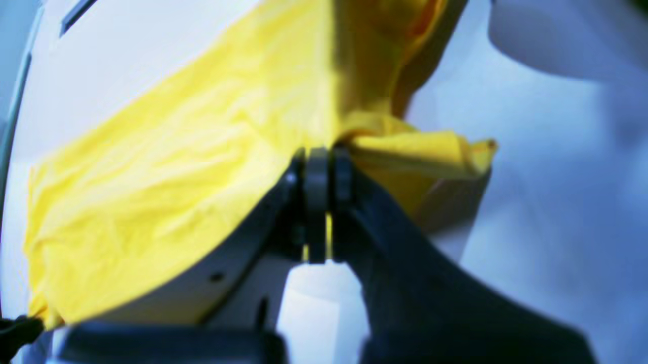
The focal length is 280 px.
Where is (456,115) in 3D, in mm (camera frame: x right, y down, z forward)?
(89, -45, 187)

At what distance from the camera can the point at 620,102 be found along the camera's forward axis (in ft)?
0.489

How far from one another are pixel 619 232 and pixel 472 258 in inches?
2.90

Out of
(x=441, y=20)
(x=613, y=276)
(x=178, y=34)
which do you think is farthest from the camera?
(x=178, y=34)

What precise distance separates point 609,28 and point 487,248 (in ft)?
0.475

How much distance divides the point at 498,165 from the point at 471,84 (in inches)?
2.27

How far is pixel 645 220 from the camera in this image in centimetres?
14.1

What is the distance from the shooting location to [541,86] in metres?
0.167

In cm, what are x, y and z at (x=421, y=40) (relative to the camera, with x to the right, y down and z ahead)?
(6.8, -10.0, 19.4)

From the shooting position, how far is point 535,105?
0.167 metres

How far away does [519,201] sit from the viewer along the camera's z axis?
165 millimetres

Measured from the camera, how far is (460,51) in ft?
0.627

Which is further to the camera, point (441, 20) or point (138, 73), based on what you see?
point (138, 73)

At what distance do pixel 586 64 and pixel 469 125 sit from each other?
0.225 ft

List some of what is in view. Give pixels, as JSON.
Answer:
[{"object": "t-shirt", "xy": [152, 177]}]

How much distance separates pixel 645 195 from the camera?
142 mm

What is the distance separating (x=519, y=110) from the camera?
171 millimetres
